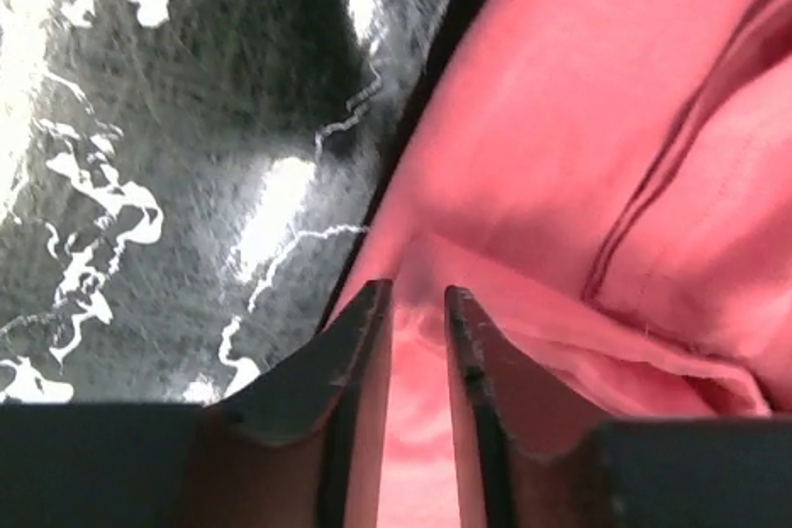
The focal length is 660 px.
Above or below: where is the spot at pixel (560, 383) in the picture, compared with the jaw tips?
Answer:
below
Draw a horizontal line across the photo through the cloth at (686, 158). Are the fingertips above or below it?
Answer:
below
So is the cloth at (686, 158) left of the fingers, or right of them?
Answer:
right
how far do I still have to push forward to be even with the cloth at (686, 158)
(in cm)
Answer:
5.2 centimeters
